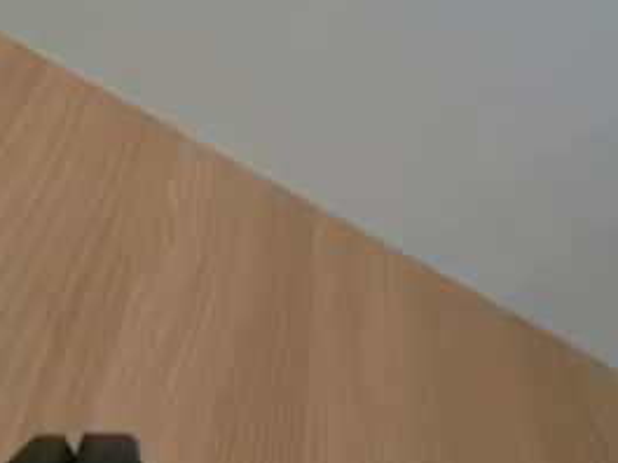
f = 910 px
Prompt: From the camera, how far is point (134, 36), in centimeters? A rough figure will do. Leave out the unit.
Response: 46

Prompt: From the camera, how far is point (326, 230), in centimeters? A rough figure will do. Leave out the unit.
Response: 50

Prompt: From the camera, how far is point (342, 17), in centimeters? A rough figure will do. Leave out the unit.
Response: 46

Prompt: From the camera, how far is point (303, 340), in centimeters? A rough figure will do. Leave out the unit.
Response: 41

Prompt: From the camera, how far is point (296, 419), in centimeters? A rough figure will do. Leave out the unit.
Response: 36

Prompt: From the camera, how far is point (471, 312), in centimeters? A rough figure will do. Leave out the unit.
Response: 52

